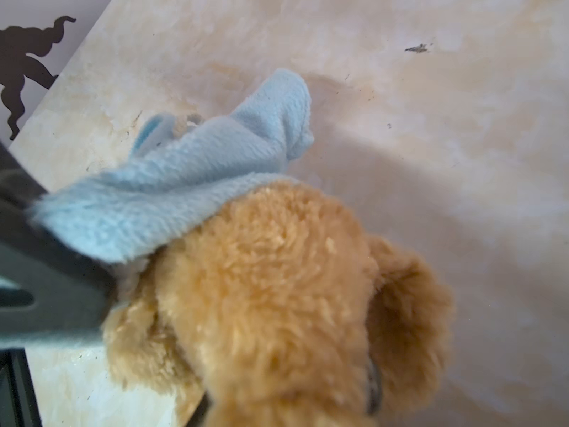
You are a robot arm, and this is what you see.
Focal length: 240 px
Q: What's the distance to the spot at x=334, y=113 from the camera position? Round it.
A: ~18cm
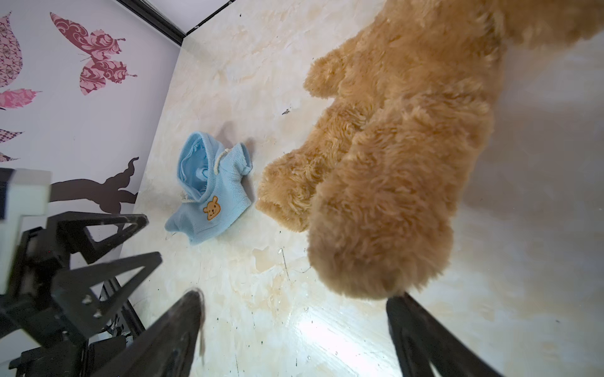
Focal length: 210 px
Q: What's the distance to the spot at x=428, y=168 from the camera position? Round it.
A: ~10cm
